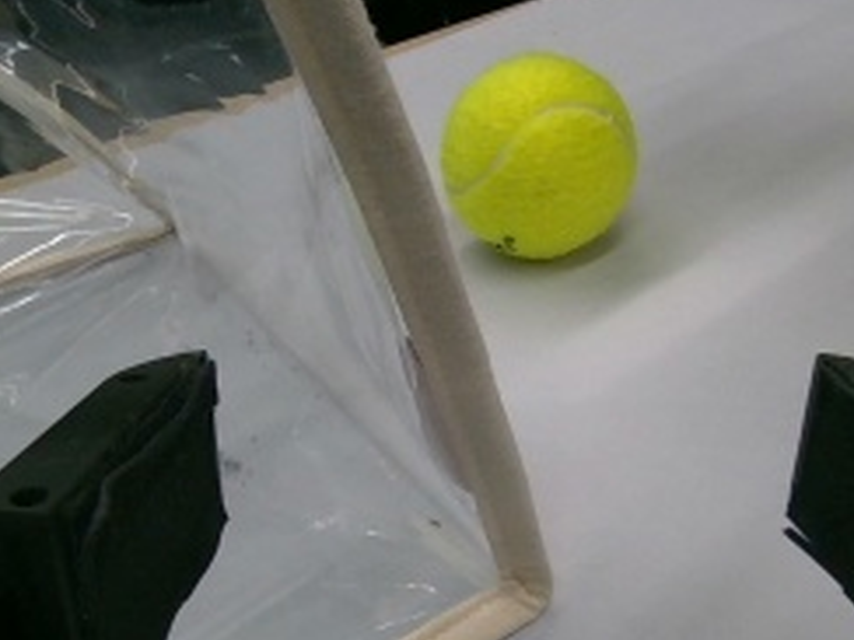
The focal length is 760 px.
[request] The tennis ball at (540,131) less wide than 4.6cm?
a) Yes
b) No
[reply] b
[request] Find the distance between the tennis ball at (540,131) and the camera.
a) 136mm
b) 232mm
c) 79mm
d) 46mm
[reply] b
